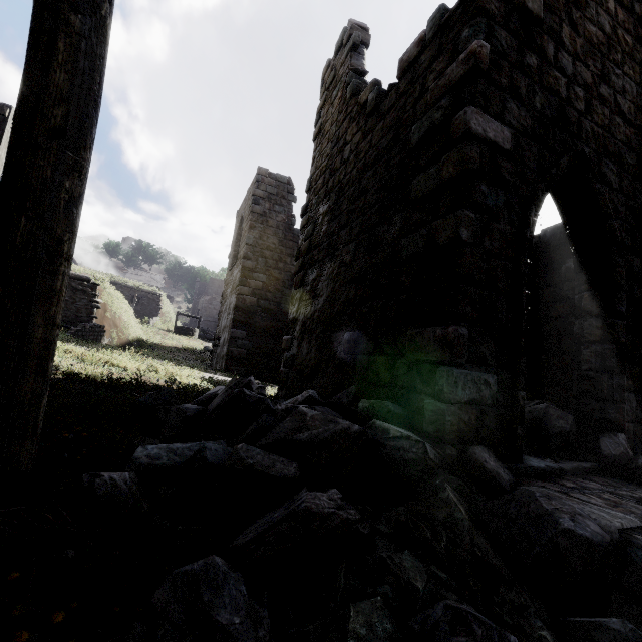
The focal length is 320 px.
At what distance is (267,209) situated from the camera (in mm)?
16156

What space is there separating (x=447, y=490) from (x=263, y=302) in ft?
45.3

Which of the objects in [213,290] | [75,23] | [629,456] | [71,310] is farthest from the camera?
[213,290]

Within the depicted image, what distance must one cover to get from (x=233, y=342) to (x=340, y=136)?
1022 cm

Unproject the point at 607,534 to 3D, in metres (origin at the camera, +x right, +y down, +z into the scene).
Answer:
(1.98, 1.47, 2.22)

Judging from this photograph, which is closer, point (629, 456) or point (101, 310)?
point (629, 456)

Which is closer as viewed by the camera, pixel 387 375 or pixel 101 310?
pixel 387 375

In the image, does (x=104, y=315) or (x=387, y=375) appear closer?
(x=387, y=375)

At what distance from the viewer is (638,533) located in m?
2.21

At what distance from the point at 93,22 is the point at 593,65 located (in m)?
6.40

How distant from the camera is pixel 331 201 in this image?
7301 millimetres

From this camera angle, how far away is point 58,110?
6.86 ft

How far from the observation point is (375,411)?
3.51 m

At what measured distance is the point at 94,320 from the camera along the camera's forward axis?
1473 cm

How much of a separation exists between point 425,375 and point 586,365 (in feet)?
8.96

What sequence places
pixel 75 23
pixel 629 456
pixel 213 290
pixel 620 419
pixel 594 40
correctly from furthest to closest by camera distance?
pixel 213 290
pixel 594 40
pixel 620 419
pixel 629 456
pixel 75 23

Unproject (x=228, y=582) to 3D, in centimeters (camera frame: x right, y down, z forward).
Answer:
(-41, 116, 142)

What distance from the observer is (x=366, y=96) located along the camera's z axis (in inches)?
250

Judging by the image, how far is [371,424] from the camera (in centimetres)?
282

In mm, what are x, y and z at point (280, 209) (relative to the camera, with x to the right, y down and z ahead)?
(-2082, -5733, 16453)

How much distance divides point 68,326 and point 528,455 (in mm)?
16150

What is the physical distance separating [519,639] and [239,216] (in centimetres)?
2098

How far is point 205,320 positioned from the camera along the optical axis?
149ft
